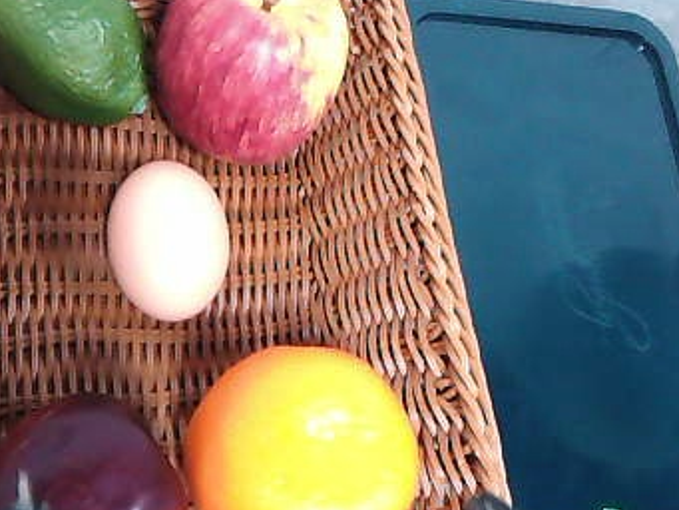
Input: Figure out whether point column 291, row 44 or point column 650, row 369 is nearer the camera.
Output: point column 291, row 44
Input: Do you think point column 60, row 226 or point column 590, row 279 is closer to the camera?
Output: point column 60, row 226
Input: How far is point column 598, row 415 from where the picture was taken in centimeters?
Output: 40.7
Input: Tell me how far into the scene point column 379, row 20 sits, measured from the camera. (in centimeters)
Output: 36.7
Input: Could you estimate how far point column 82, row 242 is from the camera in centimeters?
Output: 33.9
